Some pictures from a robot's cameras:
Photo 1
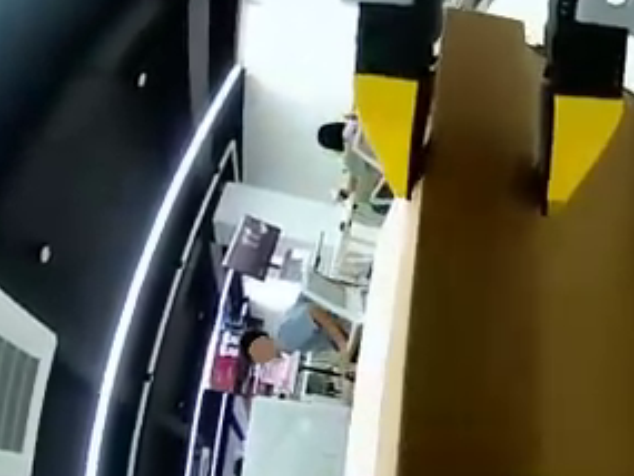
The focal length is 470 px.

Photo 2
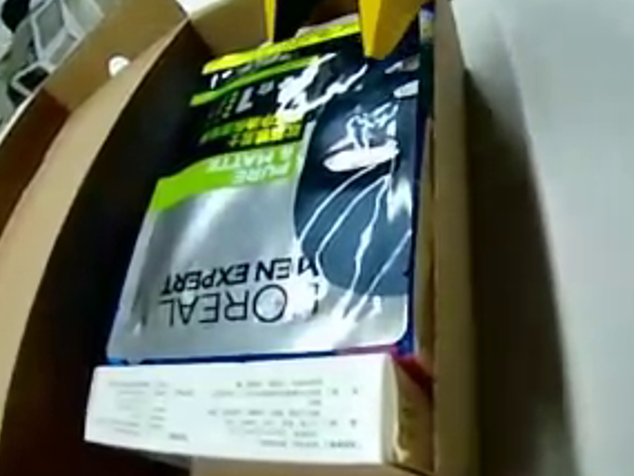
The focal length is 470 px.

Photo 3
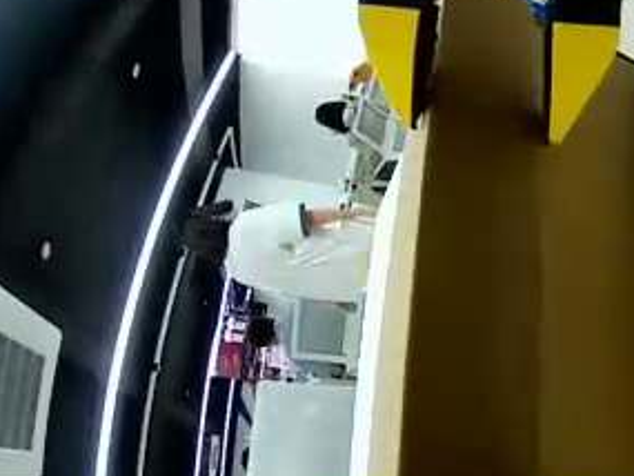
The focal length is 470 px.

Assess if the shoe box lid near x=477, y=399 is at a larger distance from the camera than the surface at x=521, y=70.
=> no
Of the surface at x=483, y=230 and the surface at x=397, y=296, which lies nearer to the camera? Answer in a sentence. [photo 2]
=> It's the surface at x=397, y=296.
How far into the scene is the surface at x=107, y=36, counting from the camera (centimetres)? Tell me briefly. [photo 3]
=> 297 centimeters, roughly.
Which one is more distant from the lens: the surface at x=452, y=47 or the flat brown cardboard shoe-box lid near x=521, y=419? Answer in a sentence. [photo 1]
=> The surface at x=452, y=47 is more distant.
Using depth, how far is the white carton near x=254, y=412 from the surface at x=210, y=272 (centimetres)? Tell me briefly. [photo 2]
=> ~6 centimeters
